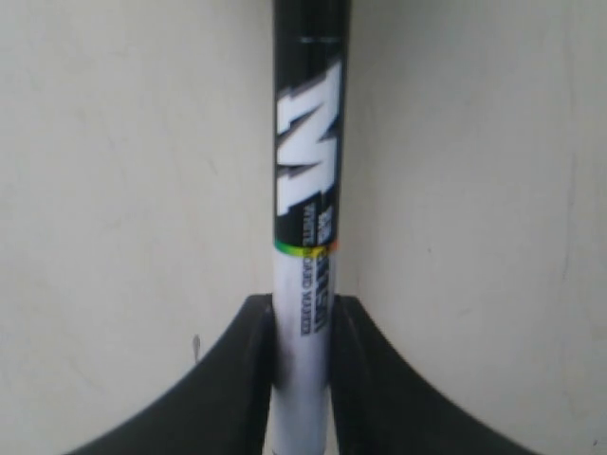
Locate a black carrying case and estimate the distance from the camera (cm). I can't tell, because I don't see any black carrying case.
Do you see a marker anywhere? Yes.
